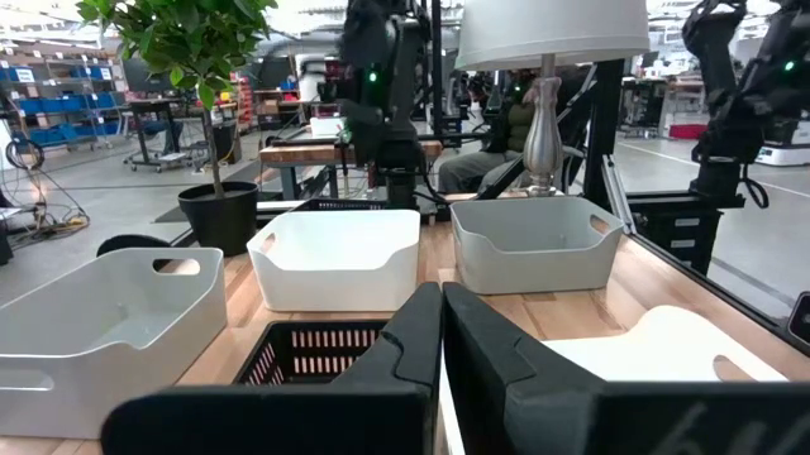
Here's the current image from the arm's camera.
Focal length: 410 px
**Question:** How far must you still advance to be level with the black slotted basket at x=305, y=351 in m?
**Answer:** 0.225

**Question:** Is the target, the black slotted basket at x=305, y=351, left or right of where the fingers are?
**Answer:** left

**Question:** Looking at the wrist feed, should the fingers be moved up or down to point at the black slotted basket at x=305, y=351?
**Answer:** down

